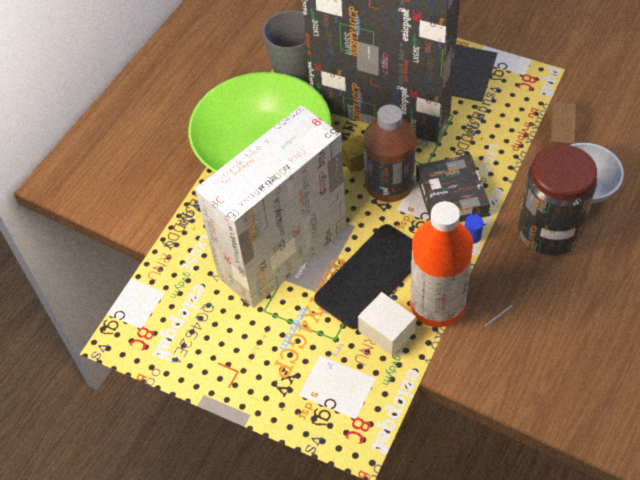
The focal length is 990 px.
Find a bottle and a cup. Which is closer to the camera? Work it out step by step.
Bottle: pixel (440, 267), depth ≈ 108.2 cm
Cup: pixel (287, 35), depth ≈ 139.3 cm
Comparison: 108.2 < 139.3
Closer: bottle
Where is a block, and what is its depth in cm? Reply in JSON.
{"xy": [562, 124], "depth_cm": 132.7}
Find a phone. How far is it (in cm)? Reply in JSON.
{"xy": [367, 275], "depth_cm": 122.9}
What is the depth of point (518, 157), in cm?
132.9
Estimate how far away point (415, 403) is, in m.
1.833
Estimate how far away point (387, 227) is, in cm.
126.7
